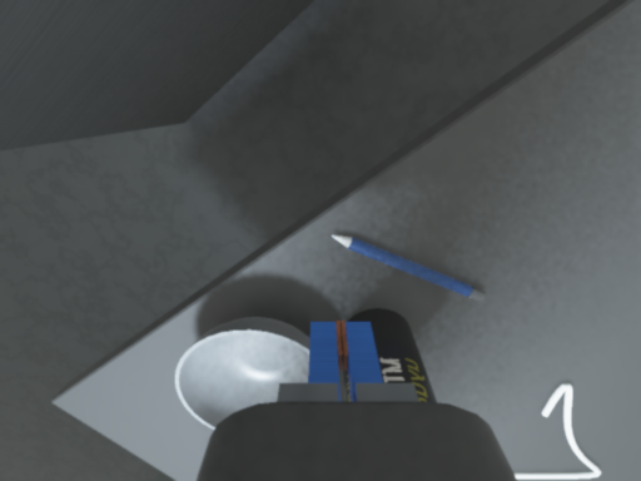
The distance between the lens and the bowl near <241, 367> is thirty centimetres.
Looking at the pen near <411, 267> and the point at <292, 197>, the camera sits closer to the pen near <411, 267>.
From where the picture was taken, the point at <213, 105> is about one hundred three centimetres away.
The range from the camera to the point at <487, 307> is twenty-seven centimetres.
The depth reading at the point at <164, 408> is thirty-four centimetres.
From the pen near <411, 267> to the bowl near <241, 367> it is twenty centimetres.
